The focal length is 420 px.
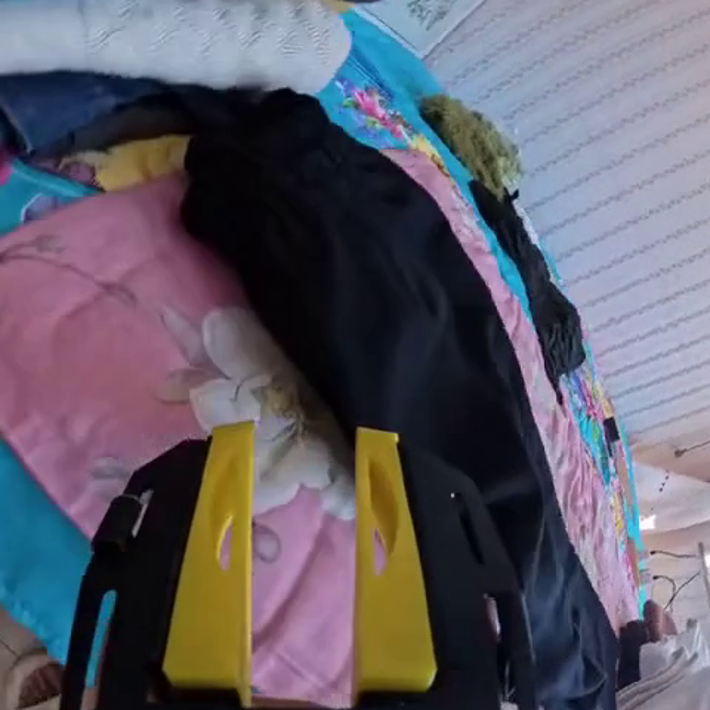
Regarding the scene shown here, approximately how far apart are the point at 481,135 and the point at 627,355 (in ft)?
6.253

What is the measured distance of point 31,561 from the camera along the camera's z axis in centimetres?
20.3

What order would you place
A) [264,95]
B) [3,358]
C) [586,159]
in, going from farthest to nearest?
1. [586,159]
2. [264,95]
3. [3,358]

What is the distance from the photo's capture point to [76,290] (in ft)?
0.766

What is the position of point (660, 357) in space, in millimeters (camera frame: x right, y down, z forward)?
(2154, -65, 2537)

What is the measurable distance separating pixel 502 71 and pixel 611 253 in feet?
4.104

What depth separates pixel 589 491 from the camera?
1137mm

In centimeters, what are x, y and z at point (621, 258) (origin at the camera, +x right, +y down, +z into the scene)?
(167.4, -65.6, 234.1)

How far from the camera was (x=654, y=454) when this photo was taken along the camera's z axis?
285.3 cm

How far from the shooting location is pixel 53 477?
0.198 meters

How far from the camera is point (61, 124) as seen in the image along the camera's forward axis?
0.239 metres

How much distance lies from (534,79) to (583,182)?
0.654 metres

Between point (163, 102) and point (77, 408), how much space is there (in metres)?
0.303

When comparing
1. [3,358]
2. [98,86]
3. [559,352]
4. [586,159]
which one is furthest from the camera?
[586,159]

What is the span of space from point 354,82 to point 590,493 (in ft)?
4.472

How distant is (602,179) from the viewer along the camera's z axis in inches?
84.90

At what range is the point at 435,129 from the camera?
151.7 cm

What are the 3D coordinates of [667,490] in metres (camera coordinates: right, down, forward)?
(2.505, 0.945, 2.675)

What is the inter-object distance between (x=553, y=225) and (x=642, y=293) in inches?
29.15

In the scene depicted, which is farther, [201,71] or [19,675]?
[19,675]

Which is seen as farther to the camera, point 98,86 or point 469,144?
point 469,144

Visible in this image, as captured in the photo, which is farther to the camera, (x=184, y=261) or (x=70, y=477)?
(x=184, y=261)

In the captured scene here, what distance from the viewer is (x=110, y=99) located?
27.4 cm
